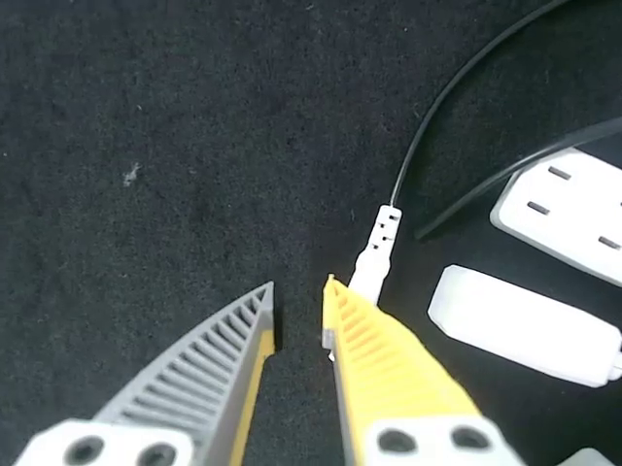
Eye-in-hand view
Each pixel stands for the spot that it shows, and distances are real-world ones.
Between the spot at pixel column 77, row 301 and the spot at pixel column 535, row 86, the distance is 7 inches.
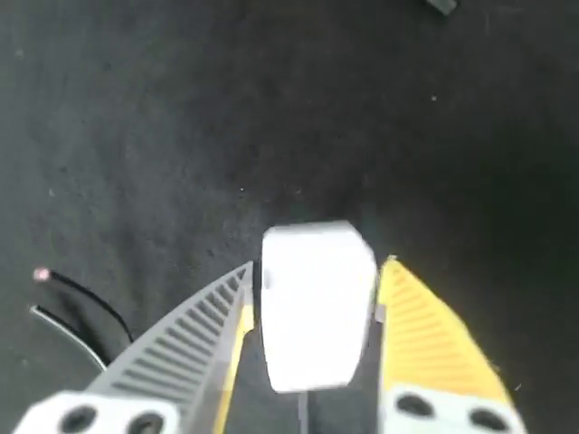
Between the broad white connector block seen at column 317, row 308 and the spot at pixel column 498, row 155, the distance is 3 inches.
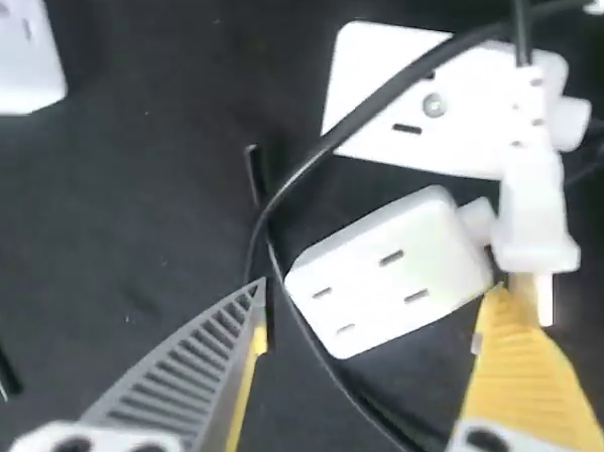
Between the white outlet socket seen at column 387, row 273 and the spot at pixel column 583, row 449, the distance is 2 inches.
